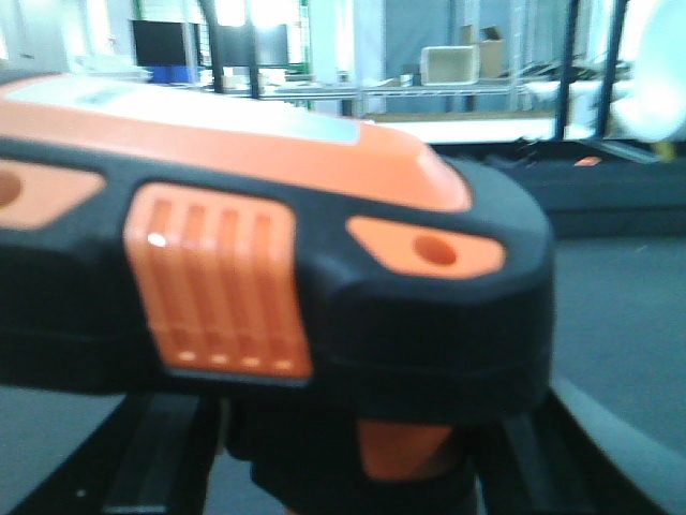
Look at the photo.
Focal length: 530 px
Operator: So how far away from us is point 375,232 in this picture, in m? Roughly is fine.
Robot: Approx. 0.07 m.
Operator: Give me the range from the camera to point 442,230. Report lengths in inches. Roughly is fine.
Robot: Approx. 3 in.
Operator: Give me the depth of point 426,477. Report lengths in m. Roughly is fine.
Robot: Approx. 0.10 m.
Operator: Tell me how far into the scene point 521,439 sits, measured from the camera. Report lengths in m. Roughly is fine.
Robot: Approx. 0.09 m.
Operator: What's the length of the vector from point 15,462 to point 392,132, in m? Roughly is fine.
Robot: Approx. 0.38 m.
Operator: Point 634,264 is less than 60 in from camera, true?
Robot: Yes.
